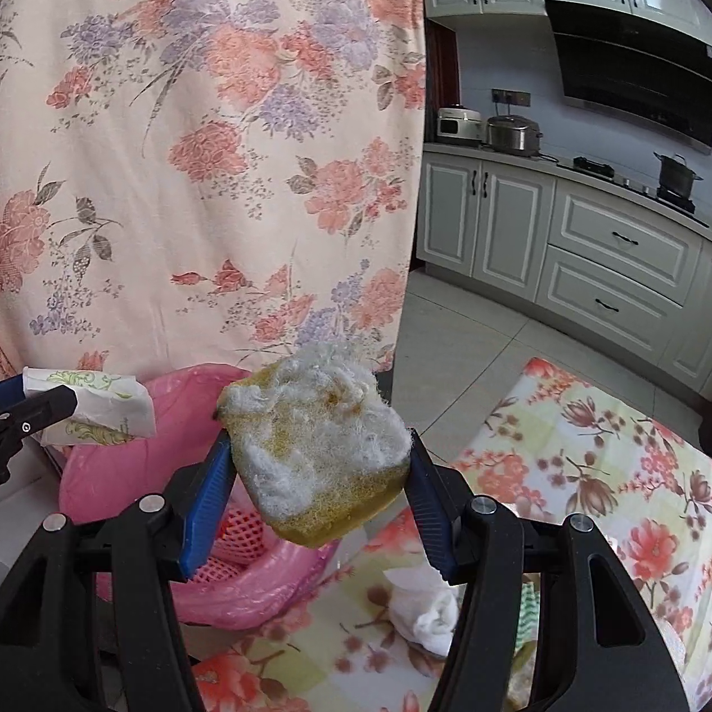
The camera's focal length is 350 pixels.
The width across the sponge at (319, 449) works out to 5.2 centimeters.
Of the patterned cloth at (160, 177) and the sponge at (319, 449), the lower depth value goes to the sponge.
